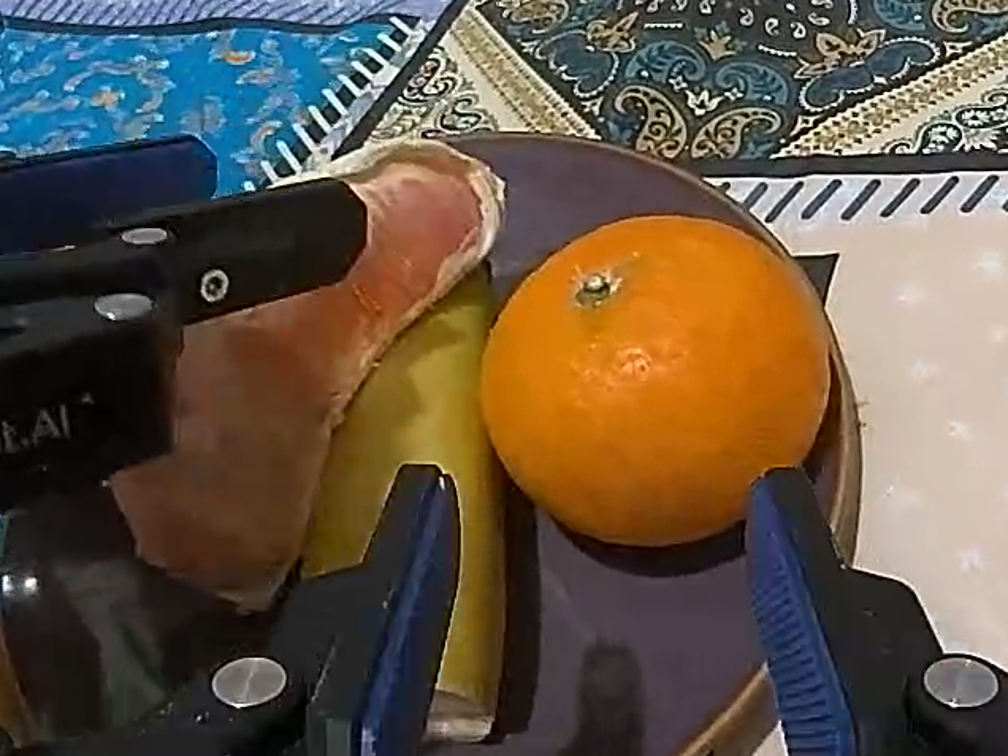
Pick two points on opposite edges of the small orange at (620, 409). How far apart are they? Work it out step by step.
Physical span ≈ 6.2 cm
Opposite edges: (528, 495), (785, 257)
Span in pixels = √((785 − 528)² + (495 − 257)²) = 350 px
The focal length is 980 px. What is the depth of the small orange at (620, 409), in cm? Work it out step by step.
Distance = focal length × physical span / span in pixels = 980 × 6.2 / 350 = 17.4 cm
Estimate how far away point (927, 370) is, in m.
0.196
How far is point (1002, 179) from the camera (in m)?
0.223
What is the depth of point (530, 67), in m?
0.314
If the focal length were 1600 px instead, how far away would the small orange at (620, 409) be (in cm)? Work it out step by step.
Distance = focal length × physical span / span in pixels = 1600 × 6.2 / 350 = 28.3 cm
